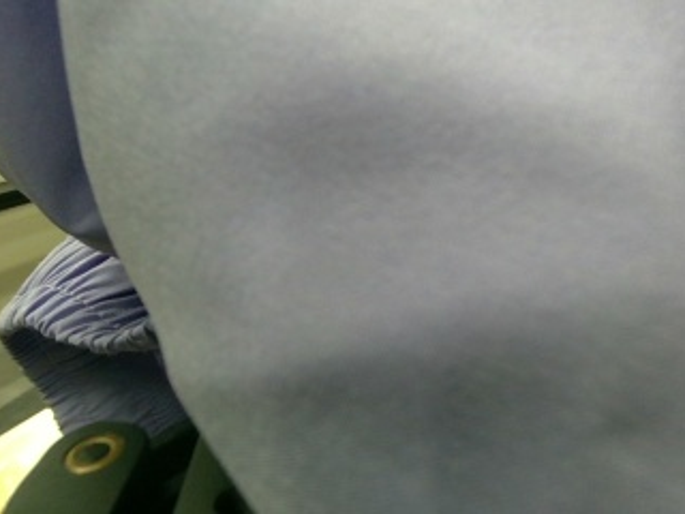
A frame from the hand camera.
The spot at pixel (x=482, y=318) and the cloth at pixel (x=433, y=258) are 8 mm apart.
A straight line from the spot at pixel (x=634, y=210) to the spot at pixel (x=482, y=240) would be 17 mm long.
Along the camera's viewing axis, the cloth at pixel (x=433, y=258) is 51 mm out.
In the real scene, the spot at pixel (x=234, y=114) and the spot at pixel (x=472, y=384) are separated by 40 mm, point to point.
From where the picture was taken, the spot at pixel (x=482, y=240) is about 51 mm away.
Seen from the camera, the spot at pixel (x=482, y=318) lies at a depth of 50 mm.
